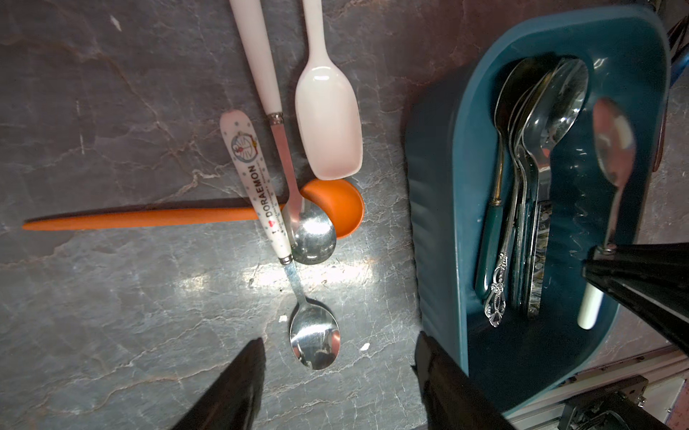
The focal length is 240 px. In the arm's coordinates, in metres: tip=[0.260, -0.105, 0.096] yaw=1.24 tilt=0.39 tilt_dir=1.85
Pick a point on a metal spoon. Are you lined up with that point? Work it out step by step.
Metal spoon: pixel (312, 235)
Going straight down, the gripper lands at: (306, 263)
Gap right in the picture ≈ 0.004 m
Gap up in the picture ≈ 0.022 m
Picture right, in the arm's axes = (cos(yaw), sin(yaw)) = (cos(1.24), sin(1.24)) = (0.325, 0.946)
Picture up, in the arm's axes = (-sin(yaw), cos(yaw)) = (-0.946, 0.325)
Move = gap right * picture right + gap up * picture up = 0.004 * (0.325, 0.946) + 0.022 * (-0.946, 0.325) = (-0.020, 0.011) m
Goal = tip + move = (0.260, -0.105) + (-0.020, 0.011) = (0.240, -0.094) m
Distance to move = sqrt((-0.020)^2 + 0.011^2) = 0.023 m
Lined up (within 0.02 m)? 0.023 >= 0.02, so no
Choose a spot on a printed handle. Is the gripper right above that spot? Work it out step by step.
Printed handle: pixel (238, 130)
Going straight down, the gripper lands at: (306, 263)
Gap right in the picture ≈ -0.034 m
Gap up in the picture ≈ 0.080 m
Picture right, in the arm's axes = (cos(yaw), sin(yaw)) = (cos(1.24), sin(1.24)) = (0.325, 0.946)
Picture up, in the arm's axes = (-sin(yaw), cos(yaw)) = (-0.946, 0.325)
Move = gap right * picture right + gap up * picture up = -0.034 * (0.325, 0.946) + 0.080 * (-0.946, 0.325) = (-0.087, -0.006) m
Goal = tip + move = (0.260, -0.105) + (-0.087, -0.006) = (0.173, -0.111) m
Distance to move = sqrt((-0.087)^2 + (-0.006)^2) = 0.087 m
Lined up (within 0.02 m)? 0.087 >= 0.02, so no
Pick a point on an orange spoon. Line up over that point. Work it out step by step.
Orange spoon: pixel (336, 196)
Going straight down, the gripper lands at: (306, 263)
Gap right in the picture ≈ 0.020 m
Gap up in the picture ≈ 0.045 m
Picture right, in the arm's axes = (cos(yaw), sin(yaw)) = (cos(1.24), sin(1.24)) = (0.325, 0.946)
Picture up, in the arm's axes = (-sin(yaw), cos(yaw)) = (-0.946, 0.325)
Move = gap right * picture right + gap up * picture up = 0.020 * (0.325, 0.946) + 0.045 * (-0.946, 0.325) = (-0.036, 0.034) m
Goal = tip + move = (0.260, -0.105) + (-0.036, 0.034) = (0.224, -0.071) m
Distance to move = sqrt((-0.036)^2 + 0.034^2) = 0.050 m
Lined up to begin with (within 0.02 m)? 0.050 >= 0.02, so no
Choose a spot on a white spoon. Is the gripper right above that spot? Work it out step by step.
White spoon: pixel (328, 120)
Going straight down, the gripper lands at: (306, 263)
Gap right in the picture ≈ 0.015 m
Gap up in the picture ≈ 0.088 m
Picture right, in the arm's axes = (cos(yaw), sin(yaw)) = (cos(1.24), sin(1.24)) = (0.325, 0.946)
Picture up, in the arm's axes = (-sin(yaw), cos(yaw)) = (-0.946, 0.325)
Move = gap right * picture right + gap up * picture up = 0.015 * (0.325, 0.946) + 0.088 * (-0.946, 0.325) = (-0.078, 0.043) m
Goal = tip + move = (0.260, -0.105) + (-0.078, 0.043) = (0.182, -0.062) m
Distance to move = sqrt((-0.078)^2 + 0.043^2) = 0.089 m
Lined up (within 0.02 m)? 0.089 >= 0.02, so no
